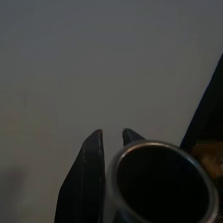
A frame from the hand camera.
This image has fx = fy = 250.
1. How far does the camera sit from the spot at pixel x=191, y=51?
Roughly 0.29 m.
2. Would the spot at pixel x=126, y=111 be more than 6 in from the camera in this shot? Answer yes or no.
Yes.
